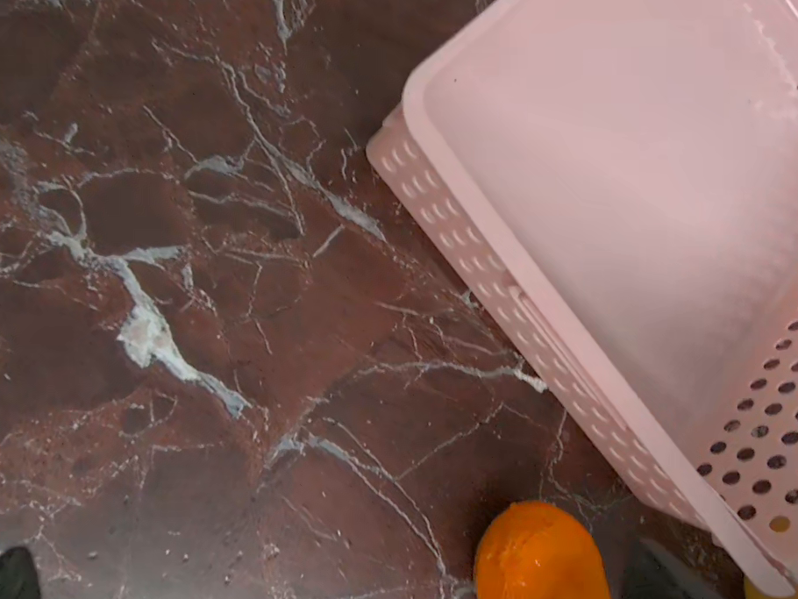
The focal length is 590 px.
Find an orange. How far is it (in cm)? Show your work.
Location: (544, 593)
Opposite edges: (478, 597), (604, 571)
Apparent span = √((604 − 478)² + (597 − 571)²) = 129 px
Actual span ≈ 5.9 cm
Distance = focal length × actual span / apparent span = 590 × 5.9 / 129 = 27.0 cm
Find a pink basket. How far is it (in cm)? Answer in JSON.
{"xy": [708, 158], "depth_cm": 36.4}
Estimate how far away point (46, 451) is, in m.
0.248
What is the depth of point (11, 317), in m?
0.251
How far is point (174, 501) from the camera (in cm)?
25.9
